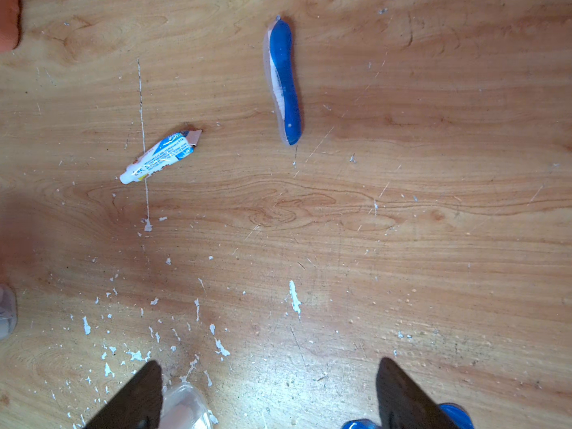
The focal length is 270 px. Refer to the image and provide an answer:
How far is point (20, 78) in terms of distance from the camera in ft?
1.128

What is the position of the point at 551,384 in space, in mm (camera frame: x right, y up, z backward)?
(189, -114, -205)

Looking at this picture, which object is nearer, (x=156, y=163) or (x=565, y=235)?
(x=565, y=235)

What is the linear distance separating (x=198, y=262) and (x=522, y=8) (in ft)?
1.091

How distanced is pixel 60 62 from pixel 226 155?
26.1 centimetres

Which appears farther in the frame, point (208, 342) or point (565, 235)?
point (208, 342)

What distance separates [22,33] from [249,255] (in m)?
0.418

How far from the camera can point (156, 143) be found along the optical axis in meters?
0.291

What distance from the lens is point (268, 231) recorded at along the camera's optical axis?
0.258 meters

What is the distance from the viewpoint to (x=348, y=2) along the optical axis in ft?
0.812

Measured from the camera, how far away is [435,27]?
0.230 metres

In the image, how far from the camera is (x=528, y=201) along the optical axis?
212 millimetres

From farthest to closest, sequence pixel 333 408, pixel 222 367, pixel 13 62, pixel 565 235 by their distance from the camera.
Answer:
pixel 13 62 → pixel 222 367 → pixel 333 408 → pixel 565 235

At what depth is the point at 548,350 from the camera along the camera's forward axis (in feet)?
0.676

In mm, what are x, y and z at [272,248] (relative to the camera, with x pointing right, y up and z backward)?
(-14, -30, -256)

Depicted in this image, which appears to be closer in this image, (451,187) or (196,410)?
(451,187)

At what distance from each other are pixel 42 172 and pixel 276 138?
0.310 meters

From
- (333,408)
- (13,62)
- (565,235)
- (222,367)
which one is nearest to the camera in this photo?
(565,235)

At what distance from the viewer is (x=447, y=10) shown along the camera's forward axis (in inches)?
9.00

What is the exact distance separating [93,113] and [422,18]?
0.351 meters

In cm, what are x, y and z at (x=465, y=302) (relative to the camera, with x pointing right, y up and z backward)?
(13.8, -6.4, -21.9)

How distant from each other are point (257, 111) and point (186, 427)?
1.000 feet

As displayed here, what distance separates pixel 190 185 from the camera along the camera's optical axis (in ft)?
0.916
